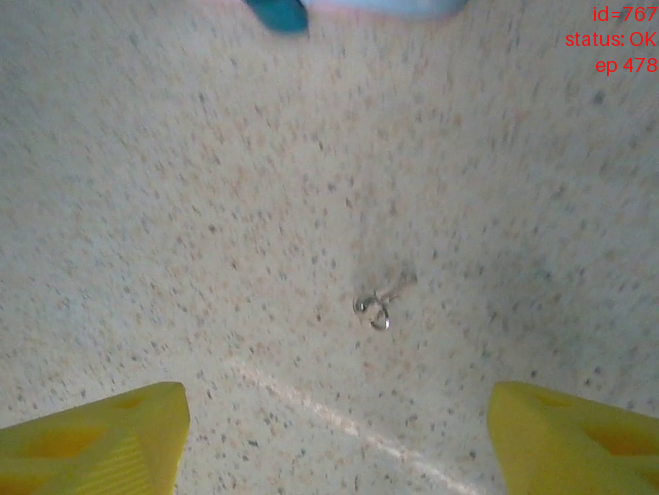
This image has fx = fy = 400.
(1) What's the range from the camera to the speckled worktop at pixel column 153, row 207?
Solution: 23.3 cm
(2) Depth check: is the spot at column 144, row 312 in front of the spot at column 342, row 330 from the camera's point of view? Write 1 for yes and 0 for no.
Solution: 0
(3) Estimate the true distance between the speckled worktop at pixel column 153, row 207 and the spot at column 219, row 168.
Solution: 5.0 cm
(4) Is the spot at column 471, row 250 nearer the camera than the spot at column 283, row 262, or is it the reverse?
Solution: the spot at column 471, row 250
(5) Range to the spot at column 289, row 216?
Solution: 19.7 cm
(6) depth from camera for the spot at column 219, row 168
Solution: 21.6 cm
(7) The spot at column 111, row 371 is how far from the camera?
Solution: 23.9 cm
